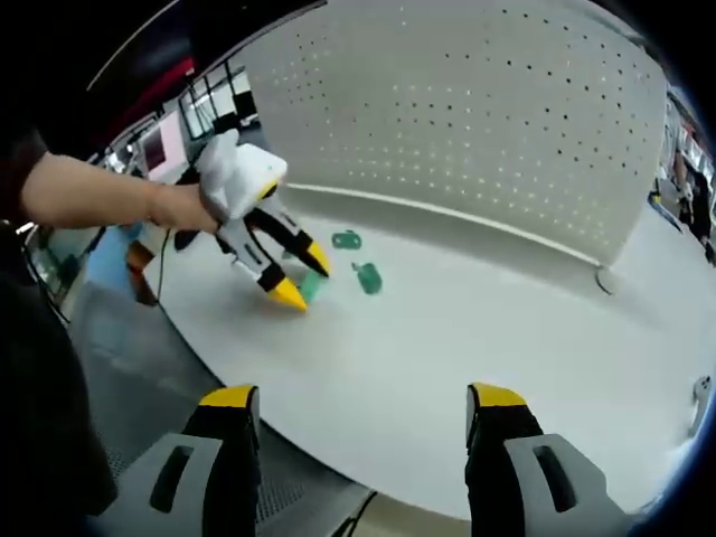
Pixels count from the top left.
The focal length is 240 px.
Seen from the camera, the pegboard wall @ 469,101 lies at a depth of 217 mm.
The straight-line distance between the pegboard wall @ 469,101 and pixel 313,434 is 413 mm.
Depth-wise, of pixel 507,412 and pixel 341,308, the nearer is pixel 507,412.
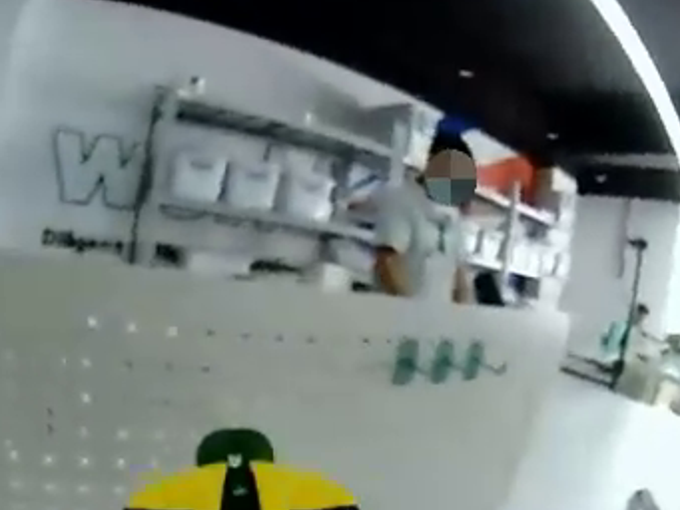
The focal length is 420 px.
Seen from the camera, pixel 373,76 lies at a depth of 3274 mm.
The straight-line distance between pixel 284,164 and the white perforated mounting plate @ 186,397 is 2818 mm.
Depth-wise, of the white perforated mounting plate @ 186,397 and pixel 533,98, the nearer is the white perforated mounting plate @ 186,397.
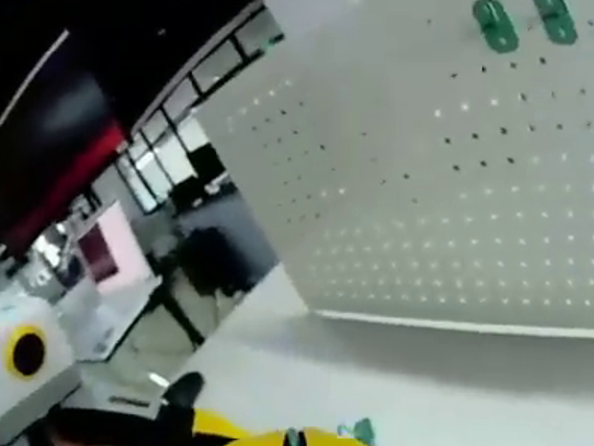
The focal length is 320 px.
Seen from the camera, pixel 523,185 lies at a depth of 225 mm.
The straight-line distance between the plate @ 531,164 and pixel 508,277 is 126 mm.
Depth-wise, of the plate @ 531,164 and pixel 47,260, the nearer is the plate @ 531,164.
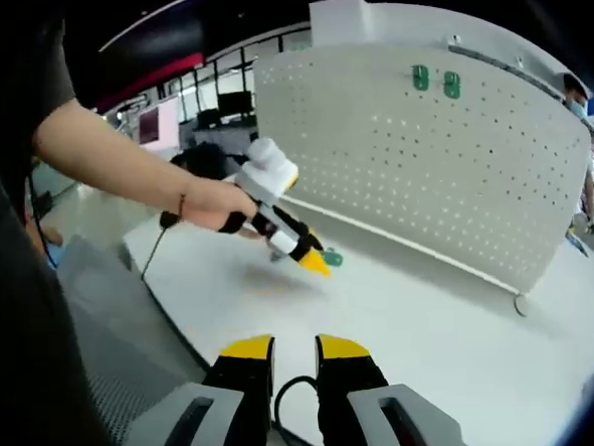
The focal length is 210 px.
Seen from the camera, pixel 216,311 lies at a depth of 284 mm.
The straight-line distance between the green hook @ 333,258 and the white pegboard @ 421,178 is 209 mm.
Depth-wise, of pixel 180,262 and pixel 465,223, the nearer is pixel 465,223.
